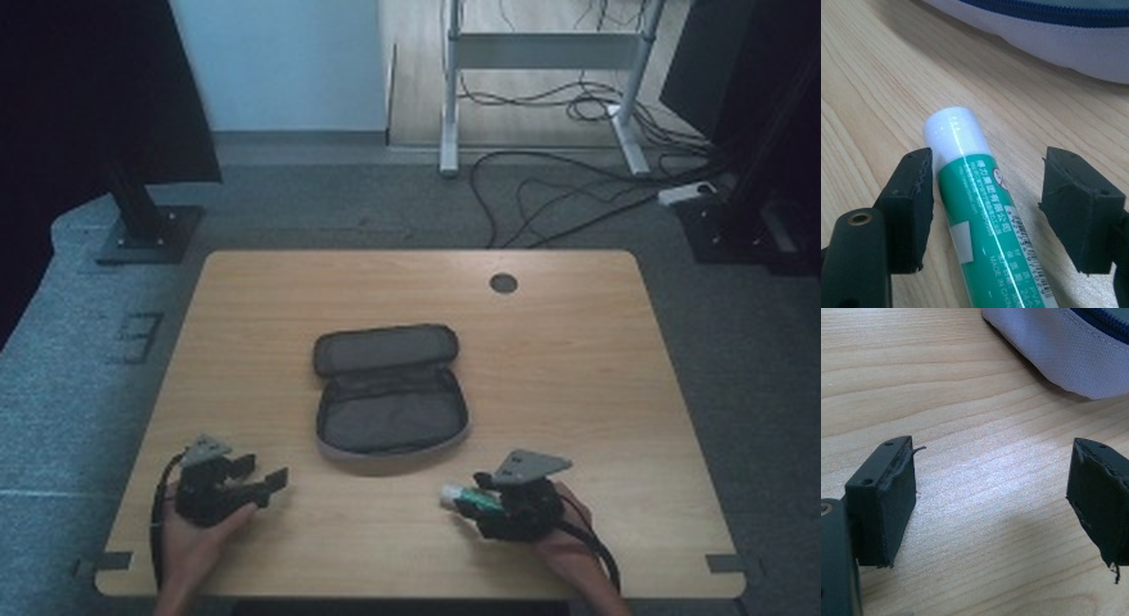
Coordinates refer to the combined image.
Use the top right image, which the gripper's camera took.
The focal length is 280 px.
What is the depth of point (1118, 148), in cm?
12.8
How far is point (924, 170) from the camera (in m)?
0.085
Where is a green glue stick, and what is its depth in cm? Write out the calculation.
Position in the image: (977, 211)
Edge pixels: (949, 229), (1012, 203)
Apparent size = √((1012 - 949)² + (229 - 203)²) = 68 px
Physical size ≈ 2.0 cm
Depth = focal length × physical size / apparent size = 280 × 2.0 / 68 = 8.2 cm
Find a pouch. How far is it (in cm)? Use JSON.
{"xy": [1092, 45], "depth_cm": 12.2}
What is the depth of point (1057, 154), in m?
0.090
